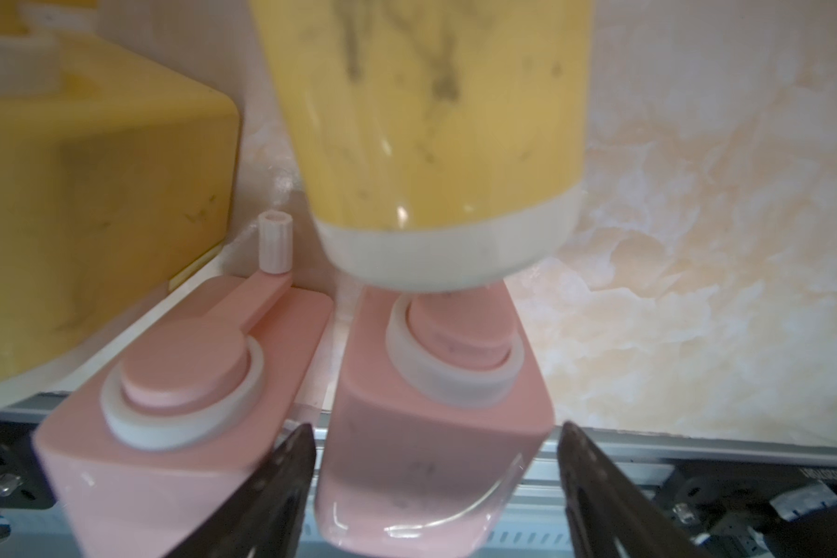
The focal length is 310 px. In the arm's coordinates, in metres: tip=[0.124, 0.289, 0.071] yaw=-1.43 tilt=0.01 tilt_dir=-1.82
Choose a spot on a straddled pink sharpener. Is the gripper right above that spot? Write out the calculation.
Straddled pink sharpener: at (425, 388)
Where the gripper would land: (439, 446)
Offset right in the image ≈ -0.003 m
Offset up in the image ≈ 0.035 m
Image right, in the arm's axes = (cos(yaw), sin(yaw)) = (cos(-1.43), sin(-1.43)) = (0.140, -0.990)
Image up, in the arm's axes = (-sin(yaw), cos(yaw)) = (0.990, 0.140)
Move = offset right × image right + offset up × image up = -0.003 × (0.140, -0.990) + 0.035 × (0.990, 0.140) = (0.034, 0.008) m
Goal = tip + move = (0.124, 0.289) + (0.034, 0.008) = (0.158, 0.297) m
Distance to move = √(0.034² + 0.008²) = 0.035 m
Lined up (within 0.02 m)? 0.035 ≥ 0.02, so no
